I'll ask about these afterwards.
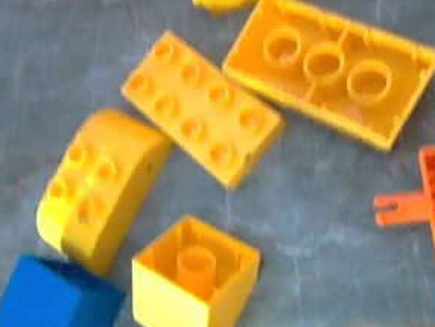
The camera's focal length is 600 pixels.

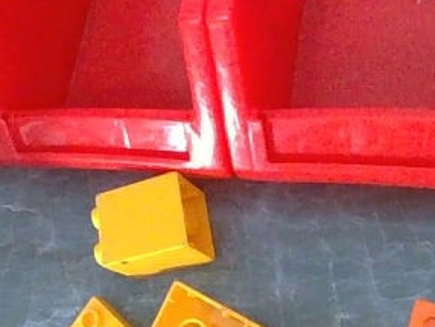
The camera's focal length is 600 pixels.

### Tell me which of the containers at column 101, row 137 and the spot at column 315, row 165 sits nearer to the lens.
The spot at column 315, row 165 is the nearer one.

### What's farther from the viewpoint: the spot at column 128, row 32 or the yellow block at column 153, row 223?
the spot at column 128, row 32

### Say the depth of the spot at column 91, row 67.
Roughly 31.5 cm.

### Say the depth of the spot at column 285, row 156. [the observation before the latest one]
22.2 cm from the camera.

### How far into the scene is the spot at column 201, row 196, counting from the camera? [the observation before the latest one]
Estimated at 23.0 cm.

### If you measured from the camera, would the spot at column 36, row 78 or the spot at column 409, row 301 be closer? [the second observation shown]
The spot at column 409, row 301 is nearer the lens.

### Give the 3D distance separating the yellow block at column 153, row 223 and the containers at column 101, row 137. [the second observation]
About 4.5 cm.

